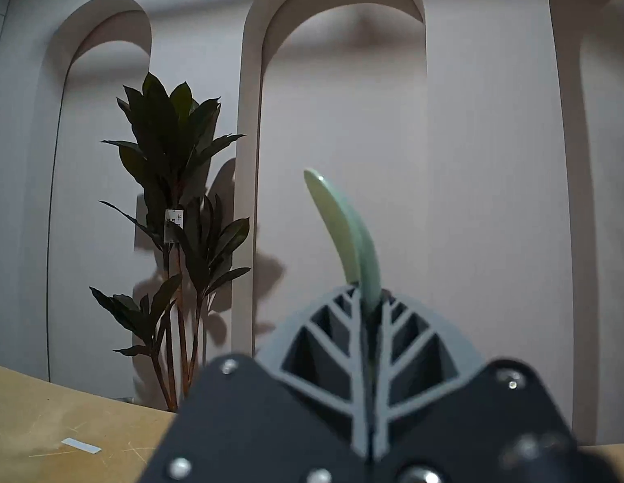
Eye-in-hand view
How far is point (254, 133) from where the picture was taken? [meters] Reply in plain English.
Measured from the camera, point (254, 133) is 1.82 meters away.
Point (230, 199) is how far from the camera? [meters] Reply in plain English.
The range from the camera to point (230, 199) is 1.67 meters.
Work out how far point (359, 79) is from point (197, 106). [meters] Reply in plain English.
Between point (359, 79) and point (197, 106), the distance is 0.71 meters.
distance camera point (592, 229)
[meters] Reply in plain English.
The range from the camera to point (592, 229) is 1.40 meters.
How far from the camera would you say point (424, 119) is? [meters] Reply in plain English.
The distance from the camera to point (424, 119) is 1.61 meters.
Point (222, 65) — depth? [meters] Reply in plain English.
From the look of it, point (222, 65) is 1.69 meters from the camera.
